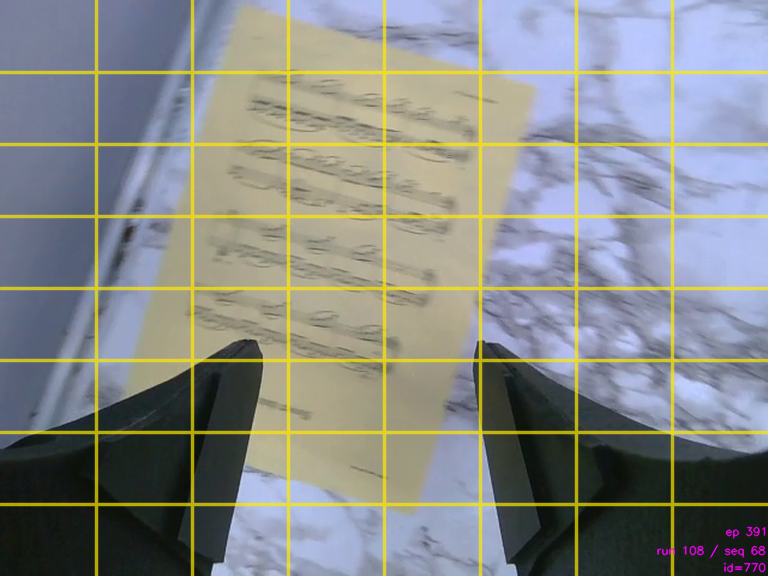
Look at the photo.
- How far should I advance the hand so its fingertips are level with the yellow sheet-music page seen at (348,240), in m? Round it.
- 0.15m
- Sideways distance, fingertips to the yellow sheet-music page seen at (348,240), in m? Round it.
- left 0.02m
